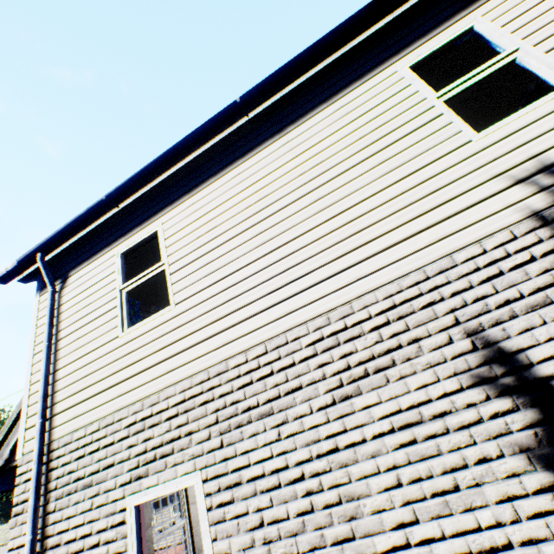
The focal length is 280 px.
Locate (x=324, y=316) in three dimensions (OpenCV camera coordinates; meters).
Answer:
(0.49, 0.41, 2.89)

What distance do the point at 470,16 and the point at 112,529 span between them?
24.0ft

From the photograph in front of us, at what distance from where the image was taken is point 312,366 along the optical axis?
2764 mm

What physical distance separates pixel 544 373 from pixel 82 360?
539 cm

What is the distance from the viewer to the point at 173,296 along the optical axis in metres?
3.85

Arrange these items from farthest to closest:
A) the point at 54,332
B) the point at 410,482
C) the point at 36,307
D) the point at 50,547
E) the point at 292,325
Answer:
the point at 36,307 > the point at 54,332 > the point at 50,547 > the point at 292,325 > the point at 410,482

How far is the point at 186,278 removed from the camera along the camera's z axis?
3.88m

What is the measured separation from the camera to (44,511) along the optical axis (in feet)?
11.5

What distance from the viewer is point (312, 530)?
2.32 m

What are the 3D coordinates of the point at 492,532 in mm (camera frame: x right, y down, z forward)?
(1474, 1753, 1898)

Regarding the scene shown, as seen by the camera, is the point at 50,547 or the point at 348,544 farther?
the point at 50,547

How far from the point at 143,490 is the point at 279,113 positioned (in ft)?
17.2

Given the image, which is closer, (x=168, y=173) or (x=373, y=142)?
(x=373, y=142)

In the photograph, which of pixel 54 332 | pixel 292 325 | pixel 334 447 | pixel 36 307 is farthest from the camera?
pixel 36 307

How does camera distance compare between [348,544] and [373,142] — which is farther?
[373,142]

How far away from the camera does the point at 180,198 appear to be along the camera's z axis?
4539mm

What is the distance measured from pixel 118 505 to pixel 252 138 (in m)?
5.09

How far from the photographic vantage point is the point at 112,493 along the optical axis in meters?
3.20

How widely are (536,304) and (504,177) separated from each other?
4.08 ft

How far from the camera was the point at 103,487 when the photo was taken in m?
3.28

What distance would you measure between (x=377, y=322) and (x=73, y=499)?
4229mm

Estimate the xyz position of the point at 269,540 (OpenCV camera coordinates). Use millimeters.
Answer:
(-64, 2297, 2414)

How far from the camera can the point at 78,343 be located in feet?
14.3
